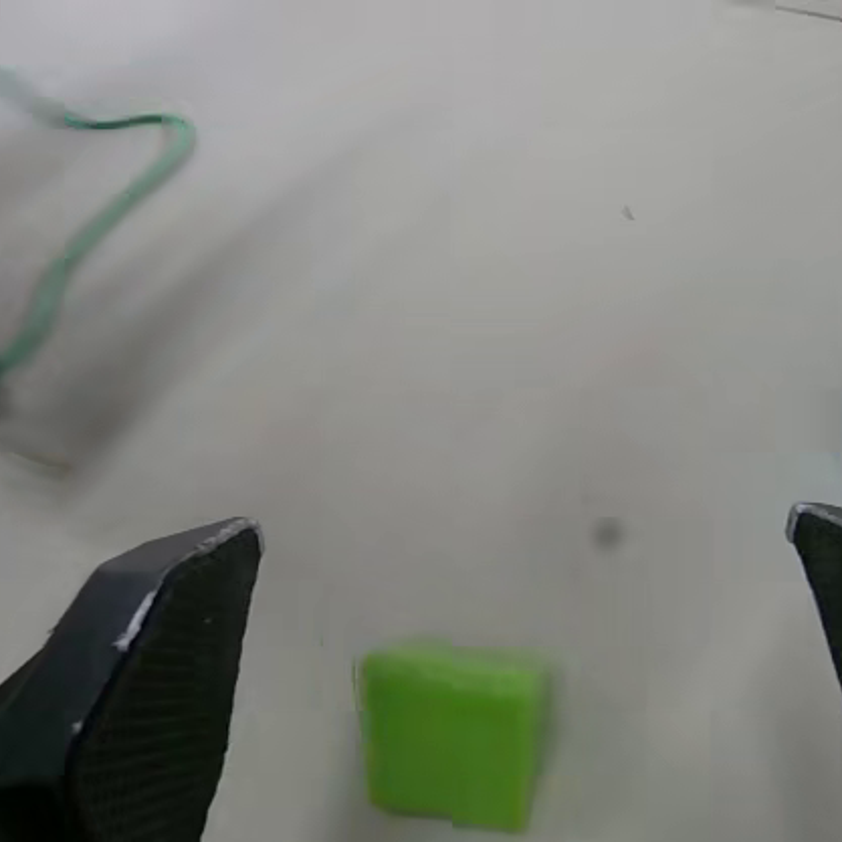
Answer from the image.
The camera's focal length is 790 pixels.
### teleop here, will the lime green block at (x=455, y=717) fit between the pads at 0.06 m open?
yes

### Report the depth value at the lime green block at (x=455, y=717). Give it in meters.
It's 0.127 m away.

